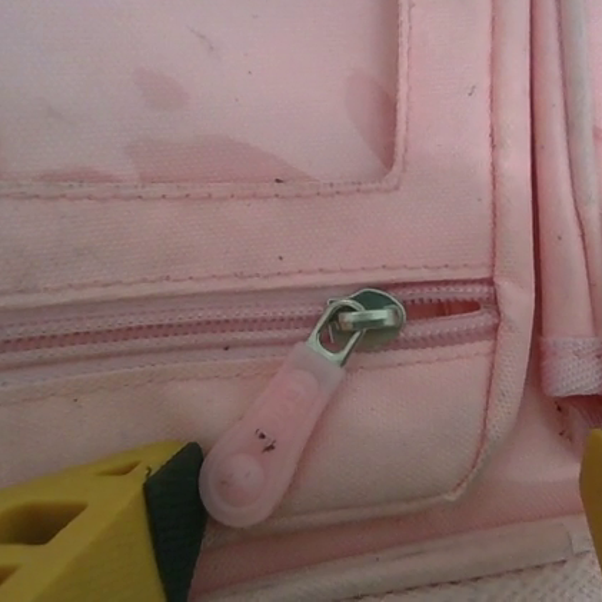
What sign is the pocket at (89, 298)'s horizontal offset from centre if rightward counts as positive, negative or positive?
negative
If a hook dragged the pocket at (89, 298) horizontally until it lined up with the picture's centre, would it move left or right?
right
